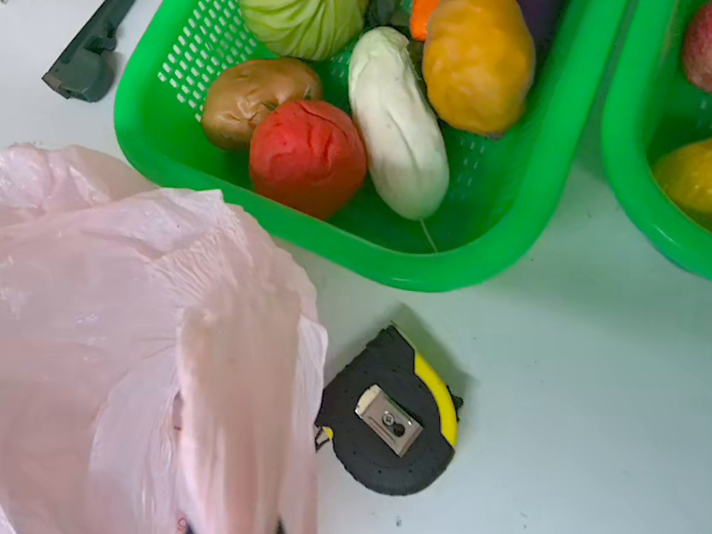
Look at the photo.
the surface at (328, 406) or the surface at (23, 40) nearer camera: the surface at (328, 406)
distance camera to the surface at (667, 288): 0.367 m
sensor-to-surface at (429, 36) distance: 0.359 m
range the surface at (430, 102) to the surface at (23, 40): 0.417 m
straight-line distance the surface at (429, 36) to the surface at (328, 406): 0.216 m
